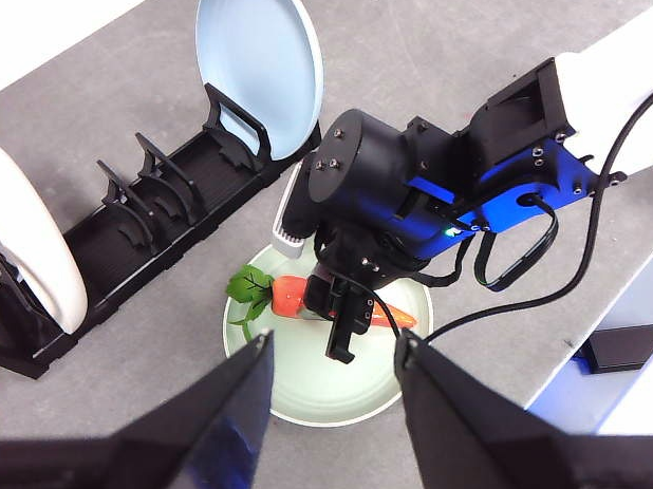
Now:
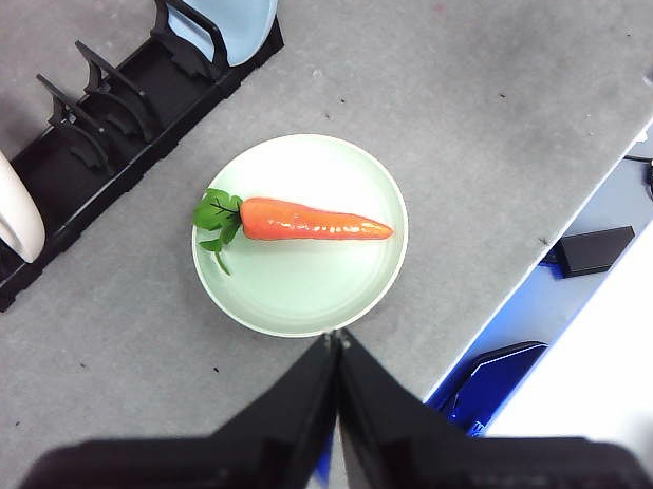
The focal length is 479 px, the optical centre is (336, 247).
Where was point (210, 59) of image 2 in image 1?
[255, 153]
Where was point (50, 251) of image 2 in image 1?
[88, 323]
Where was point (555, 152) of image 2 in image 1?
[579, 255]
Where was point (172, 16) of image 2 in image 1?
[224, 114]
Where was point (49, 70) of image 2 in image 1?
[107, 154]
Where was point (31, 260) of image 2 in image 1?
[70, 331]
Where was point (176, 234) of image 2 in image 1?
[209, 313]
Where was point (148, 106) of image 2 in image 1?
[195, 193]
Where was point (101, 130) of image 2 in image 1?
[151, 213]
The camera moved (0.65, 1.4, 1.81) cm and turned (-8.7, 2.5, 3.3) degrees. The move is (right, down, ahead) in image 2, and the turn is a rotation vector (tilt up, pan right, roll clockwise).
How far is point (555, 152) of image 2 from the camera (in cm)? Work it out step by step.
Match in image 1: (579, 255)
Lens distortion: small
With the camera's turn undone = (579, 255) rotated by (8.7, -2.5, -3.3) degrees = (554, 169)
Shift in y = 169 − 152 = 17 px
Pixels from centre = 169 − 247 = -78 px
Depth = (focal length × move down − pixels from centre × move ahead) ÷ shift = (479 × 1.4 − (-78) × 1.81) ÷ 17 = (670.6 − (-141.18)) ÷ 17 = 811.78 ÷ 17 = 47.8 cm
